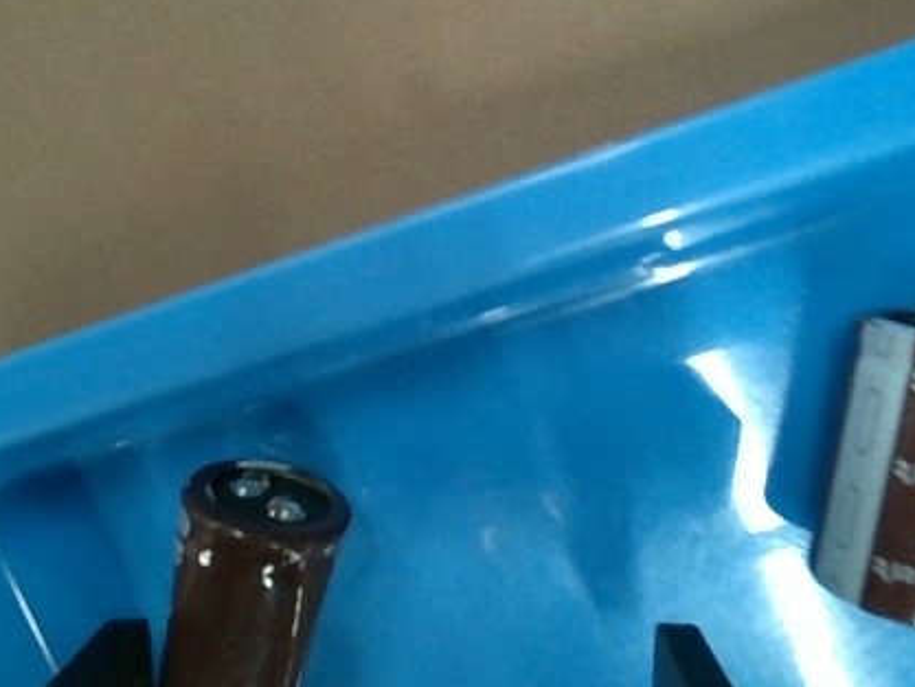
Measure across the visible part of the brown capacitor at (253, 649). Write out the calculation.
Real size ≈ 2.3 cm
Edges: (168, 636), (304, 658)
Apparent size = √((304 − 168)² + (658 − 636)²) = 138 px
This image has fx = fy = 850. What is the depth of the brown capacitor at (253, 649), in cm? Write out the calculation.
Distance = focal length × real size ÷ apparent size = 850 × 2.3 ÷ 138 = 14.2 cm
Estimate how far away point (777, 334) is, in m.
0.151
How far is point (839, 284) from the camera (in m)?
0.148
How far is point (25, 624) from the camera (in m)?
0.171
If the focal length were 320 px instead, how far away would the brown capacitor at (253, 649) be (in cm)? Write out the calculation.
Distance = focal length × real size ÷ apparent size = 320 × 2.3 ÷ 138 = 5.3 cm
